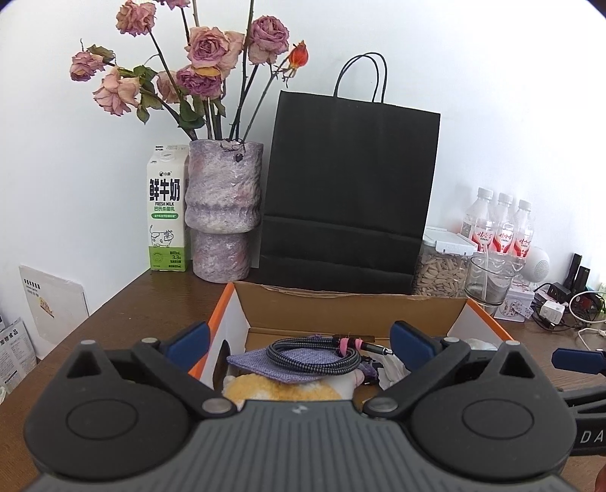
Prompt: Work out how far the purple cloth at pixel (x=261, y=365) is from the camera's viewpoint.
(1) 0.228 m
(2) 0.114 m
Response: 1

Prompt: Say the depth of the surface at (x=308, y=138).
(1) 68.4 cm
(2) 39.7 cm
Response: 2

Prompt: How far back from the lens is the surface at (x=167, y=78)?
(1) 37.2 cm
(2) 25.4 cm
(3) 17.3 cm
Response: 1

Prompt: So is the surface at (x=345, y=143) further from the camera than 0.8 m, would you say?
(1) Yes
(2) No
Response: 2

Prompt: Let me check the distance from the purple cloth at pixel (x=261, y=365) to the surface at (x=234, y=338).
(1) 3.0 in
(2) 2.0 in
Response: 1

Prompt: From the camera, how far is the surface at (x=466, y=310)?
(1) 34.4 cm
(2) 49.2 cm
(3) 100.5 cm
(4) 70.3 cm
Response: 1

